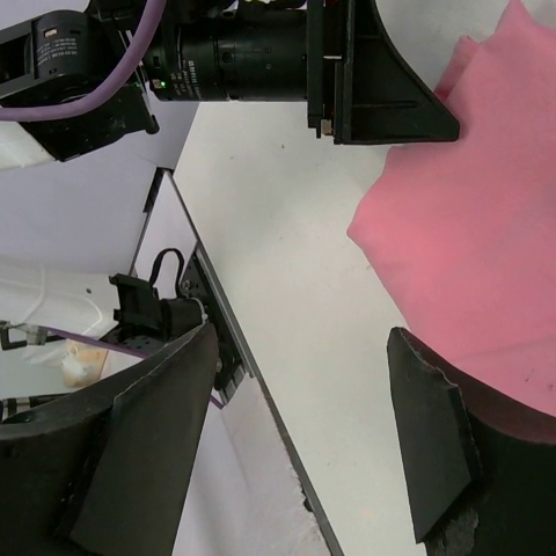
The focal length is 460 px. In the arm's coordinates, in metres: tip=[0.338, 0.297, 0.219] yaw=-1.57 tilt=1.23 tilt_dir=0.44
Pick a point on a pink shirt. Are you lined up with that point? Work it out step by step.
Pink shirt: pixel (553, 232)
Where the gripper would land, going straight down: (544, 341)
Gap right in the image: about 0.009 m
Gap up in the image: about 0.064 m
Image right, in the arm's axes = (cos(yaw), sin(yaw)) = (cos(-1.57), sin(-1.57)) = (0.001, -1.000)
Image up, in the arm's axes = (-sin(yaw), cos(yaw)) = (1.000, 0.001)
Move = gap right * image right + gap up * image up = 0.009 * (0.001, -1.000) + 0.064 * (1.000, 0.001) = (0.064, -0.009) m
Goal = tip + move = (0.338, 0.297) + (0.064, -0.009) = (0.402, 0.288) m
Length of the move = sqrt(0.064^2 + (-0.009)^2) = 0.065 m
Lined up (within 0.02 m)? 0.065 >= 0.02, so no
